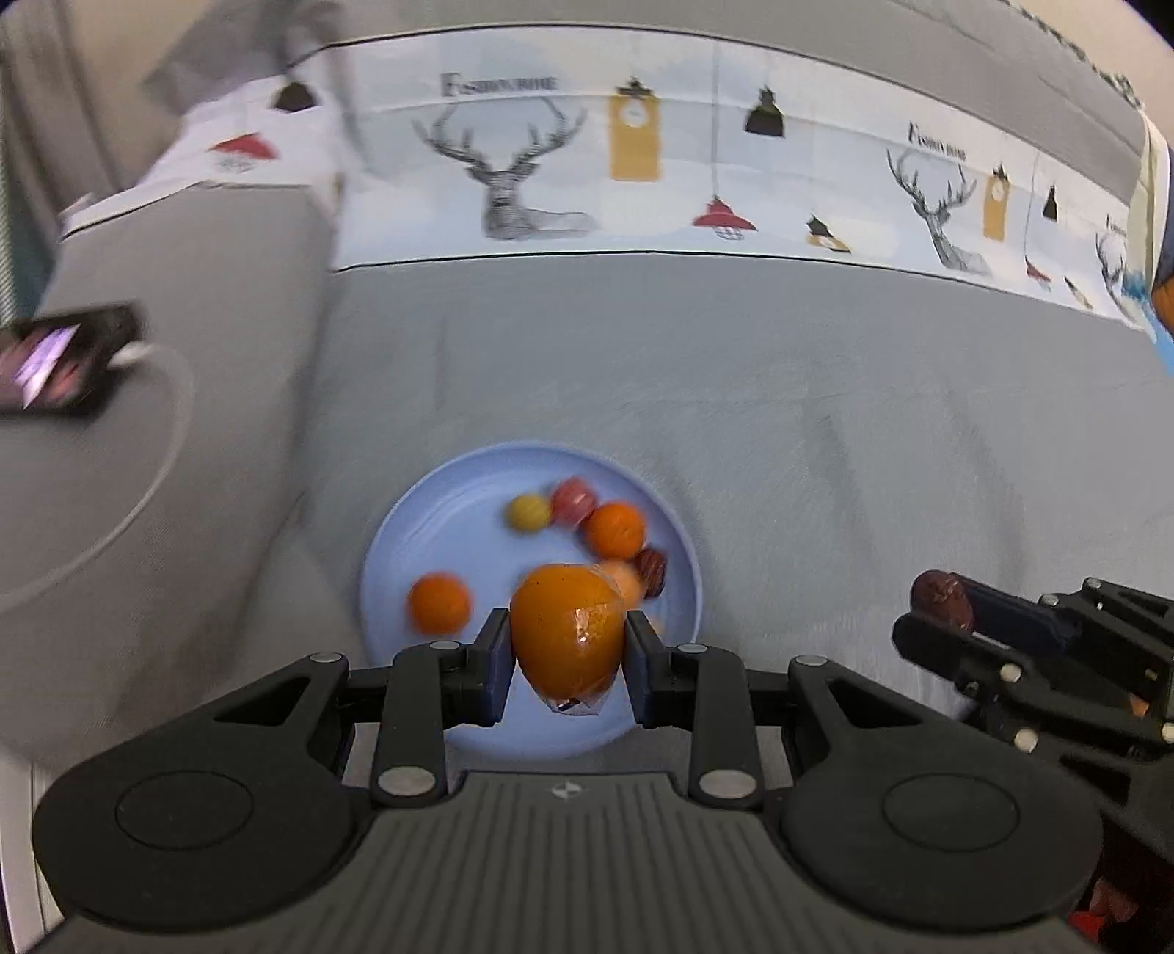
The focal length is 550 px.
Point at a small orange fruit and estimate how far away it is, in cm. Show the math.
Pixel: (564, 610)
Edge pixels: (567, 564), (567, 700)
Apparent size = 700 - 564 = 136 px
Actual size: about 3.6 cm
Depth = focal length * actual size / apparent size = 550 * 3.6 / 136 = 14.6 cm
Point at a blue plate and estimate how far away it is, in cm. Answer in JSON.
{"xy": [446, 525], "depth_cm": 34.1}
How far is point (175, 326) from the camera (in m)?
0.249
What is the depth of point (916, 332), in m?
0.496
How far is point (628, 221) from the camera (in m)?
0.553
